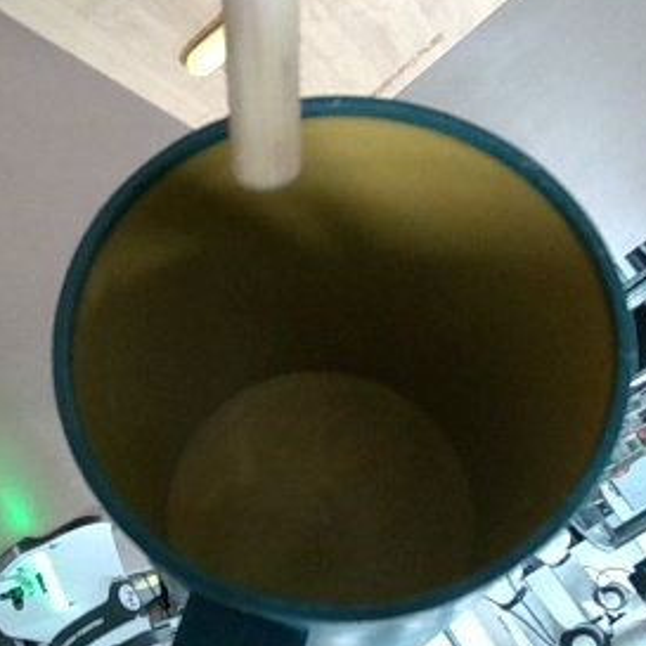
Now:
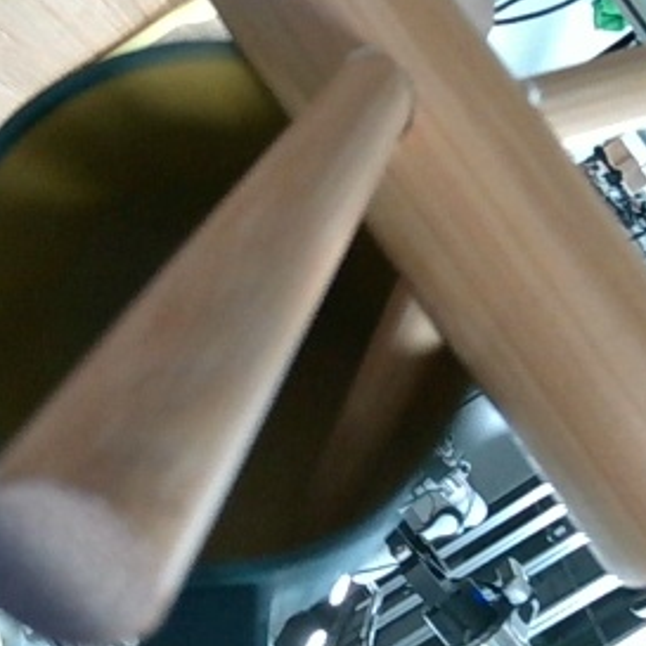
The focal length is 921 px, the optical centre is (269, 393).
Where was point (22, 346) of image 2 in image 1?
moved
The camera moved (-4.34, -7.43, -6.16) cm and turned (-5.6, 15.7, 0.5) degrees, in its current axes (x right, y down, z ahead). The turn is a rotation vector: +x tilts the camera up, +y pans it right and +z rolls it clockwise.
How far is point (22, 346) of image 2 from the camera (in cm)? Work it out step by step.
Match in image 1: it moved, so can't triangulate
Estimated depth ≈ 12.1 cm
